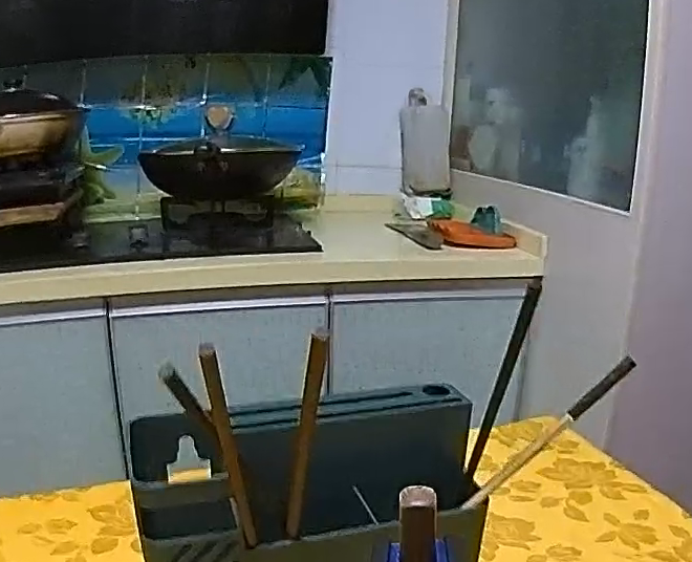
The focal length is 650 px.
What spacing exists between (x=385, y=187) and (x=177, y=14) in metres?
0.664

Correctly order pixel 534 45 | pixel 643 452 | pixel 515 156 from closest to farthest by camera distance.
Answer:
pixel 643 452 → pixel 534 45 → pixel 515 156

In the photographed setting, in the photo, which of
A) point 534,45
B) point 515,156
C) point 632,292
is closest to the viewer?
point 632,292

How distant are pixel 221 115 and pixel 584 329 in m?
0.777

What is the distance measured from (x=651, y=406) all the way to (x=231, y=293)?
69.6 cm

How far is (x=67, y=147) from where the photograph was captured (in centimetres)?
120.7

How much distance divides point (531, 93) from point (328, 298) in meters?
0.566

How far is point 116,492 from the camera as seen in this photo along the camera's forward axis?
56.0 centimetres

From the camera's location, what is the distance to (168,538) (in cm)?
30.9

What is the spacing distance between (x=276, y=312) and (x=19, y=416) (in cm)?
47.1

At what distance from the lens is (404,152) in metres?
1.554

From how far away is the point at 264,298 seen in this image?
1.033 metres

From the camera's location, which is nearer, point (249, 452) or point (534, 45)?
point (249, 452)

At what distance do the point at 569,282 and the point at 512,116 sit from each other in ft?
1.334

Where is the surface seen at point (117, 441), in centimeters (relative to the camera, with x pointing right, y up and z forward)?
(-39.1, -25.8, 102.5)

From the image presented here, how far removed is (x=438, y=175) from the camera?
1.502 meters

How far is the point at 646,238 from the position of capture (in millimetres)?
860

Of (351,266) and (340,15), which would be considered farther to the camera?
(340,15)

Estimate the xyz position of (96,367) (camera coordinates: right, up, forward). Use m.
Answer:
(-0.404, -0.126, 0.988)

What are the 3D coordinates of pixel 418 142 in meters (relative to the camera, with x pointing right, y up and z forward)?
(0.165, 0.330, 1.498)

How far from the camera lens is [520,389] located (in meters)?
1.198

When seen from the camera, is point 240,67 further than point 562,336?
Yes

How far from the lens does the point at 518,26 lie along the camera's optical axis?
1224 millimetres
